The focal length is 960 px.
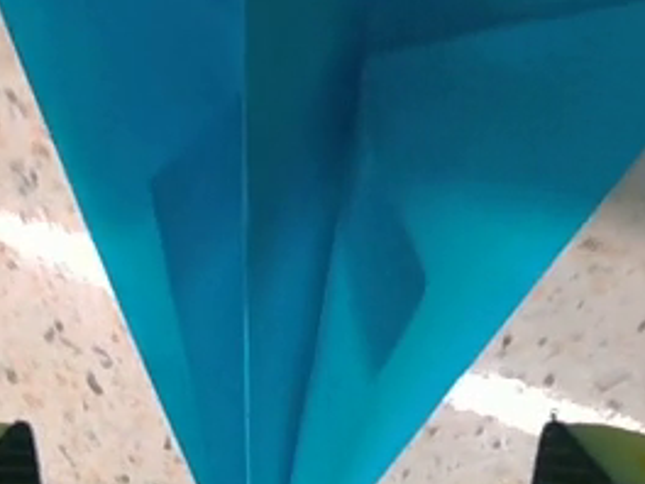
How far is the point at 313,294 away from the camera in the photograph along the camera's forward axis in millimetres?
147

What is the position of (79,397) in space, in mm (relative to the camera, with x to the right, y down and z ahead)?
(-44, 28, 175)

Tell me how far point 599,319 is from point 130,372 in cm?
7.9

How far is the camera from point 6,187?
16.6cm

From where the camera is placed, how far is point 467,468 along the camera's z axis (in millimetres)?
159

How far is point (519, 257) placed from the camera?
0.474 ft

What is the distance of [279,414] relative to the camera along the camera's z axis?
151 millimetres

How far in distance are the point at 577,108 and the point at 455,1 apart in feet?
0.07

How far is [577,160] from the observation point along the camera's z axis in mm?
138

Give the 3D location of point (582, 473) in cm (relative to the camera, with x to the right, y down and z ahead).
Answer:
(2.2, 1.9, 8.5)

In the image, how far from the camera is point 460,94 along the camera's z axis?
13.7 cm

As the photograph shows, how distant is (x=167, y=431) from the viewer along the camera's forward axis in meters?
0.17

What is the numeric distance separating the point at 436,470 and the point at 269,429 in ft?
0.10

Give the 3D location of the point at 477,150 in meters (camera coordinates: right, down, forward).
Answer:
(0.022, -0.013, 0.139)

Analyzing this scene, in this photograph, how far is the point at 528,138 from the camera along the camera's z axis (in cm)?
13.7

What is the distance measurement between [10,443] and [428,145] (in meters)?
0.08
